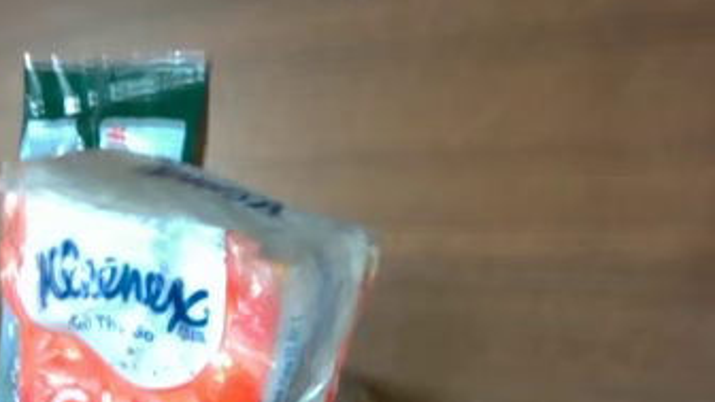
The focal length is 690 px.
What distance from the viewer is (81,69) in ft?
1.46

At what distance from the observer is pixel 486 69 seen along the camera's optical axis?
378 millimetres

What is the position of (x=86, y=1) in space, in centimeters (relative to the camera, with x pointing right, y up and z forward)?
(-18.6, 13.8, 45.2)

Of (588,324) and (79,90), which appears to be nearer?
(588,324)

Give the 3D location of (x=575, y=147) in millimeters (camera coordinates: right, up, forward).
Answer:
(104, 26, 364)

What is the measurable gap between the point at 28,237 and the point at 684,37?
0.34 metres

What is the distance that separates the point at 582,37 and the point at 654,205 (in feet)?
0.29

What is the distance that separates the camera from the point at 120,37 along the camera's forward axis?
17.40 inches

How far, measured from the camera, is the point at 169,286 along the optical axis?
0.09 meters

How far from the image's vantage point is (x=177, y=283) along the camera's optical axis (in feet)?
0.30

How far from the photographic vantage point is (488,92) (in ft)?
1.24

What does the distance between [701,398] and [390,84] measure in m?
0.21

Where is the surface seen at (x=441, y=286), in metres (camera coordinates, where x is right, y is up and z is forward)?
(0.042, -0.045, 0.375)

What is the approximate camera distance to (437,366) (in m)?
0.37

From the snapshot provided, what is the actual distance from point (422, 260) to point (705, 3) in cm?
17.7

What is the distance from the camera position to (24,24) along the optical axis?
466mm

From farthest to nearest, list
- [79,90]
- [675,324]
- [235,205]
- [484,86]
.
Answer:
[79,90], [484,86], [675,324], [235,205]

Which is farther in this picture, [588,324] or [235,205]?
[588,324]

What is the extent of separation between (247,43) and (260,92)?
32 mm

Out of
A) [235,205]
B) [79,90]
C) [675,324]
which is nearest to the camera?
[235,205]

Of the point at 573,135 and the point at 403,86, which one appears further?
the point at 403,86

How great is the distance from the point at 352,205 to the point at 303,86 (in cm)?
7.6

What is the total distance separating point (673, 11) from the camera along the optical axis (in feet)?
1.17
